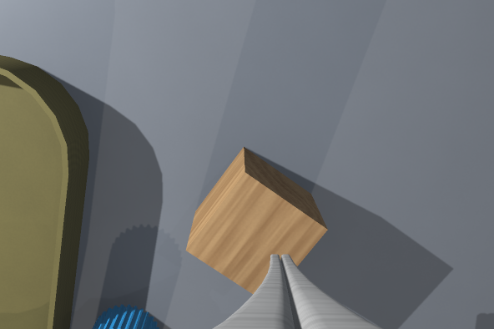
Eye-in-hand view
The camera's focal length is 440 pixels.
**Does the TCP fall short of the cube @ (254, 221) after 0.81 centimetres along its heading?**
Yes

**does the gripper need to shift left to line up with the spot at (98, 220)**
Yes

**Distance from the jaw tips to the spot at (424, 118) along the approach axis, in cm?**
5.8 centimetres

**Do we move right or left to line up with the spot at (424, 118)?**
Right

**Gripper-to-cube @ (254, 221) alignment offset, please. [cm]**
0.8 centimetres left, then 1.0 centimetres up

